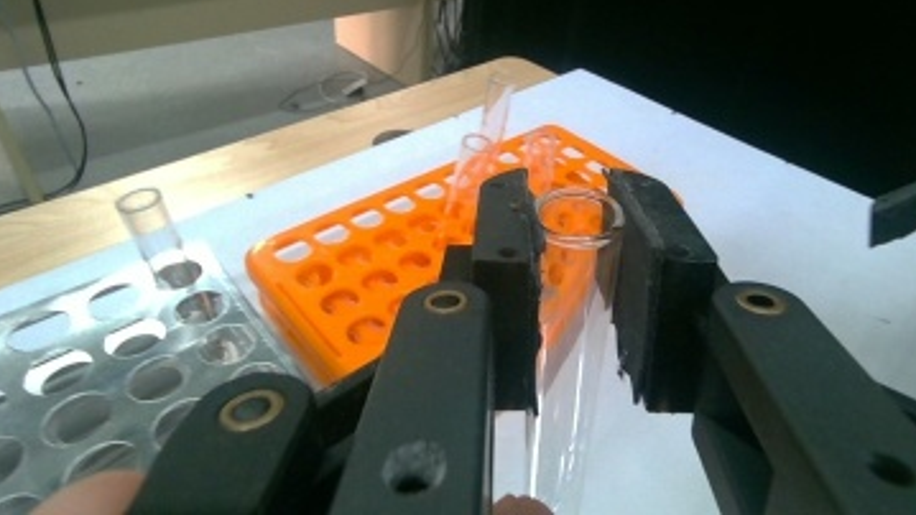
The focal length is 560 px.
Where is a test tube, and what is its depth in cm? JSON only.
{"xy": [139, 205], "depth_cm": 20.2}
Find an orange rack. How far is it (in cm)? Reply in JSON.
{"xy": [335, 268], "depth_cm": 27.6}
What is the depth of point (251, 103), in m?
1.83
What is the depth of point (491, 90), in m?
0.33
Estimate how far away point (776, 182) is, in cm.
49.1
